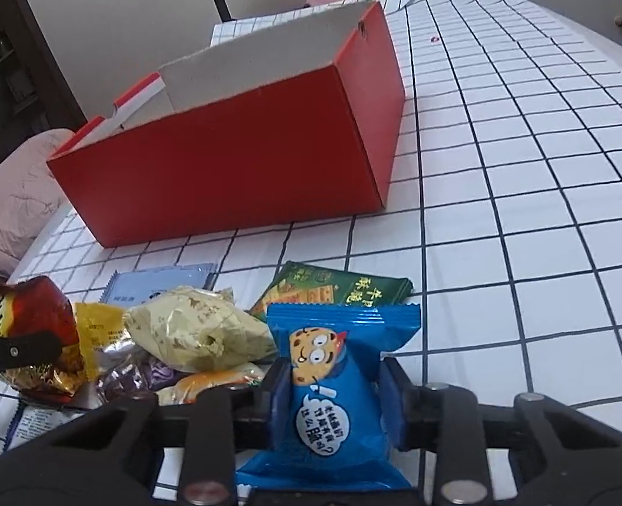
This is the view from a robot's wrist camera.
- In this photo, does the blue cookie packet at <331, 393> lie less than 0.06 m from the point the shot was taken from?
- No
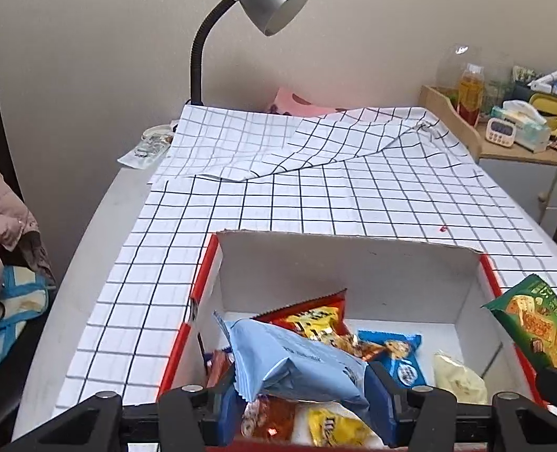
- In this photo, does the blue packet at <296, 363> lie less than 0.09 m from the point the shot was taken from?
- No
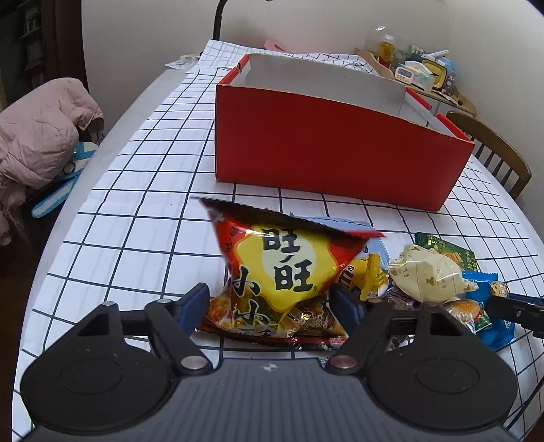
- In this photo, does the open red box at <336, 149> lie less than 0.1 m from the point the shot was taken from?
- No
